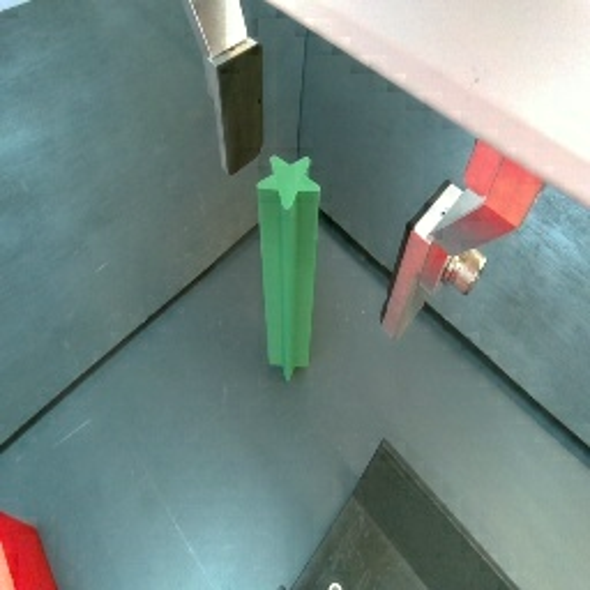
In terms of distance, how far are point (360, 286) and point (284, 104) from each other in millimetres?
177

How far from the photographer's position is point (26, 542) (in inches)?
9.29

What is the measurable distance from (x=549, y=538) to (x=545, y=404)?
0.075m

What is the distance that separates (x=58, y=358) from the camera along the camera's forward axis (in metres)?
0.295

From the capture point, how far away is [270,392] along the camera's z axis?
1.008 feet

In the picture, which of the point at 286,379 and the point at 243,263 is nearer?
the point at 286,379

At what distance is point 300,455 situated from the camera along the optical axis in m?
0.283

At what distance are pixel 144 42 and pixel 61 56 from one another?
0.222 feet

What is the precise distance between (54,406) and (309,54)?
36.3cm

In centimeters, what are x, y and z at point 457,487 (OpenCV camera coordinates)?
(12.8, 10.8, 27.1)

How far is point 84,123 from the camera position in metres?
0.299

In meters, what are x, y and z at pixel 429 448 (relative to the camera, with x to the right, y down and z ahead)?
(0.113, 0.090, 0.285)

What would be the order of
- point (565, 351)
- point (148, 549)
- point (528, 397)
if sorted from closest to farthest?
point (148, 549) < point (565, 351) < point (528, 397)

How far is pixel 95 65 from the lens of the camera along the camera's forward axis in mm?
301

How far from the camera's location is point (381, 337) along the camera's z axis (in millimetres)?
332

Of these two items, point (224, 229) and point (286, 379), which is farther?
point (224, 229)

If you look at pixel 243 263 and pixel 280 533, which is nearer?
pixel 280 533

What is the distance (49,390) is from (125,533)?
0.365ft

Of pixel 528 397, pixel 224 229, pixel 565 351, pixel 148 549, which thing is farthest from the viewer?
pixel 224 229

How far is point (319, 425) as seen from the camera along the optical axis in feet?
0.964

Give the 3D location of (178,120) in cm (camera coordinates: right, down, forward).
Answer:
(-10.3, -12.5, 33.8)

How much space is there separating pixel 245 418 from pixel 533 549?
221 mm

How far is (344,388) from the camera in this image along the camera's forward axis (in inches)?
12.16
